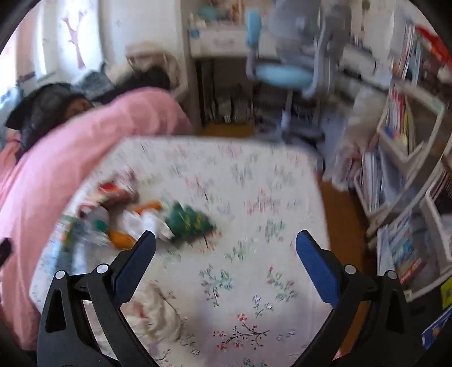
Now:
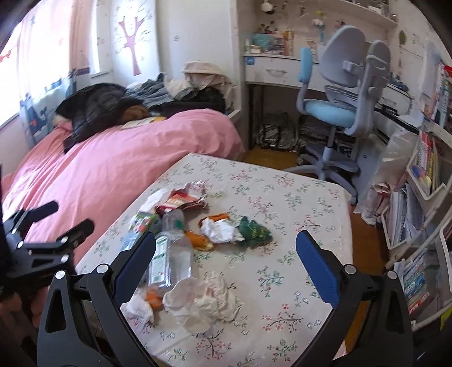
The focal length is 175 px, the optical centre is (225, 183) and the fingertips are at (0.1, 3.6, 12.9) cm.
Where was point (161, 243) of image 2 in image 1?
[77, 251]
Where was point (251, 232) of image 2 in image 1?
[183, 223]
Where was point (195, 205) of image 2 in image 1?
[121, 199]
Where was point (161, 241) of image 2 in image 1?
[78, 248]
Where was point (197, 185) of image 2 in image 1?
[125, 173]
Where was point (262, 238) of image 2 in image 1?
[200, 229]
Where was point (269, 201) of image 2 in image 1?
[210, 179]
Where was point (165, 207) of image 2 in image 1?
[86, 207]
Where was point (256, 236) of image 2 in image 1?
[191, 227]
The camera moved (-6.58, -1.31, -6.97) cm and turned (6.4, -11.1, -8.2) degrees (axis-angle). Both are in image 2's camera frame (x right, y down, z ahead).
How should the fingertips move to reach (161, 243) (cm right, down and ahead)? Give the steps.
Match in image 1: (77, 251)
Lens distortion: too large to triangulate
Depth by eye ≈ 23.7 cm
Right of the camera ≈ -9.5 cm
Down from the camera ≈ 8.9 cm
From the fingertips = (right, down, depth) − fingertips = (-9.5, 8.9, 23.7) − (0.1, 3.6, 12.9) = (-9.6, 5.3, 10.8) cm
Is that point where the fingertips would close? no
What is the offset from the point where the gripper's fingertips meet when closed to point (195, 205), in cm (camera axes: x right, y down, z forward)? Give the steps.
Match in image 1: (121, 199)
Lens distortion: too large to triangulate
Depth by eye ≈ 34.9 cm
Right of the camera ≈ -6.1 cm
Down from the camera ≈ 4.6 cm
From the fingertips = (right, down, depth) − fingertips = (-6.1, 4.6, 34.9) − (0.1, 3.6, 12.9) = (-6.2, 1.0, 22.0) cm
Is that point where the fingertips would close? no
